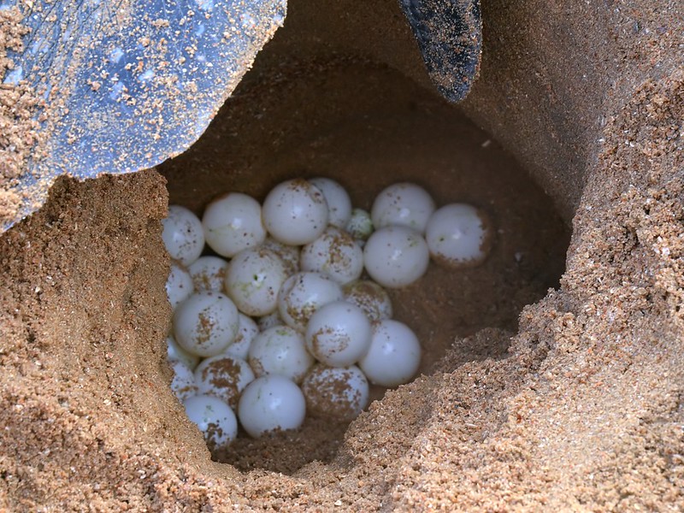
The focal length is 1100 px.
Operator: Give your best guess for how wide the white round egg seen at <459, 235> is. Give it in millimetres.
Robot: 51 millimeters
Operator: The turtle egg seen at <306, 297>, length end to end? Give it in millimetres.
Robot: 49 millimeters
